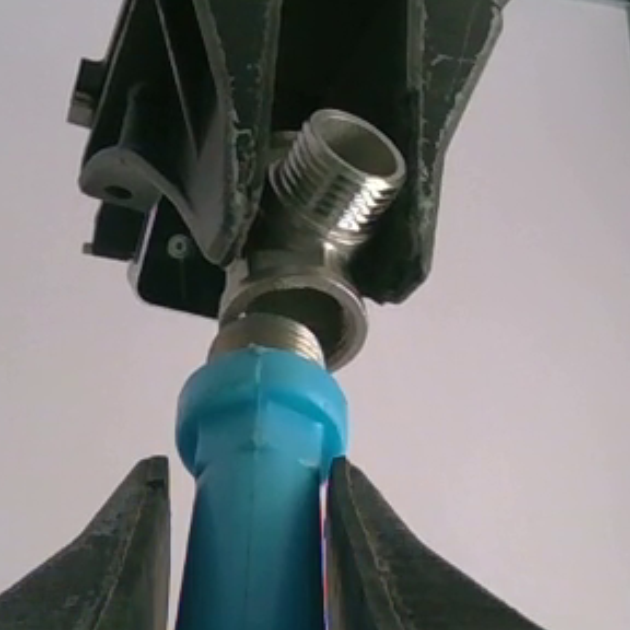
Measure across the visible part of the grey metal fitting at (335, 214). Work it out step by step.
Real size ~ 3.7 cm
Edge pixels: (291, 317), (373, 127)
Apparent size = sqrt((373 - 291)**2 + (317 - 127)**2) = 207 px
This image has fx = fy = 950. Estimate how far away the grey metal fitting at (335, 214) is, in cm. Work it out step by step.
Depth = focal length * real size / apparent size = 950 * 3.7 / 207 = 17.0 cm
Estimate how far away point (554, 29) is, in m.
0.98
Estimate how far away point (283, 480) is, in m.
0.13
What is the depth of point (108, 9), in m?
0.86
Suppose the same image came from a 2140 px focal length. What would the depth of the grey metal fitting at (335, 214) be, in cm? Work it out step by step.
Depth = focal length * real size / apparent size = 2140 * 3.7 / 207 = 38.3 cm
